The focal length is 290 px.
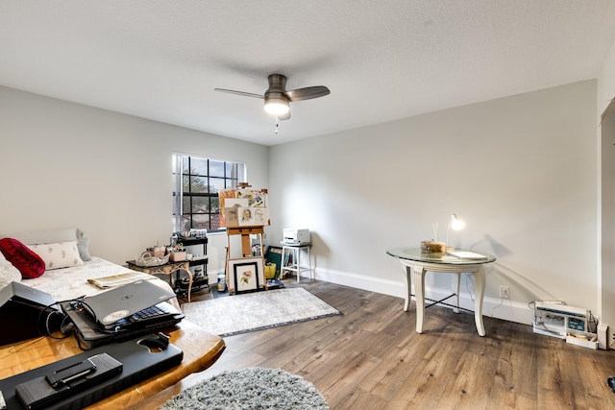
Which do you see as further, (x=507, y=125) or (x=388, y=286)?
(x=388, y=286)

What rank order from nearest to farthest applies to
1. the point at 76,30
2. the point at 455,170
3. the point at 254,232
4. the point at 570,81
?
the point at 76,30 < the point at 570,81 < the point at 455,170 < the point at 254,232

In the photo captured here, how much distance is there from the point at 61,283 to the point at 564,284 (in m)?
4.50

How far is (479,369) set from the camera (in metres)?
2.21

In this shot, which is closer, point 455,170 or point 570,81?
point 570,81

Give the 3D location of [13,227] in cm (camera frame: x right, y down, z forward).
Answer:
(-298, 22, 294)

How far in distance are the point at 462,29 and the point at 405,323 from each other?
2.67 metres

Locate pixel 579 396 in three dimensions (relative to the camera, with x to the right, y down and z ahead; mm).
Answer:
(1787, 1255, 1899)

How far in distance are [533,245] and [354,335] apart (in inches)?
81.2

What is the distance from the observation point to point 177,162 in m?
4.36

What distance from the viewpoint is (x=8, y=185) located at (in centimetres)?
291

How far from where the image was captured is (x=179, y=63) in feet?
7.89

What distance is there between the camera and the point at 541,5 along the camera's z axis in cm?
171

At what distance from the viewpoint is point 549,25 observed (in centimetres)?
189

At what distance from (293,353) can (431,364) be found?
1.11 meters

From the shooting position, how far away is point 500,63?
2396 mm

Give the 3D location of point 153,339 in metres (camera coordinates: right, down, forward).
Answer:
(-0.50, 0.43, 0.94)

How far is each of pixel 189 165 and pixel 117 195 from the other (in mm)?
1131

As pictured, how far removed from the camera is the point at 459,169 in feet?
11.2

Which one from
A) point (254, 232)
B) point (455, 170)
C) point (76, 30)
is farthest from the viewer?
point (254, 232)

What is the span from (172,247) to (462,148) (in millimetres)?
3907

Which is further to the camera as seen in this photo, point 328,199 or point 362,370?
point 328,199

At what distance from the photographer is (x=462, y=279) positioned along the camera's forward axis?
11.1 ft
